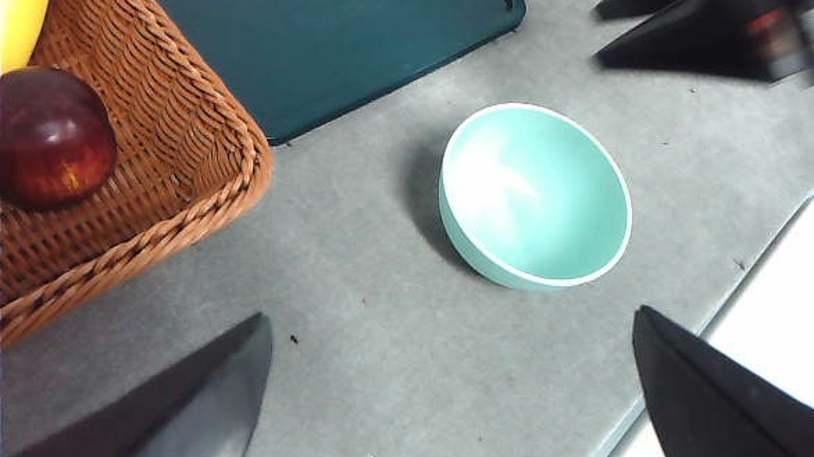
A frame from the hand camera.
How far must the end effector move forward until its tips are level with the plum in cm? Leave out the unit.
16.5
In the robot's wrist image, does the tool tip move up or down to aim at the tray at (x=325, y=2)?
up
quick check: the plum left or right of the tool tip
left
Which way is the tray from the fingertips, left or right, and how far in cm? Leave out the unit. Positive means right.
-9.5
